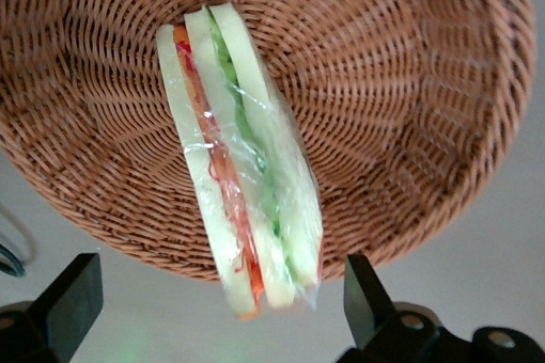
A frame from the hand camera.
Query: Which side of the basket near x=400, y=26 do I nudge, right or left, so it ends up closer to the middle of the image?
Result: right
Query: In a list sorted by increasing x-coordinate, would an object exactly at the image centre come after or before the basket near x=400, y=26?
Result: before
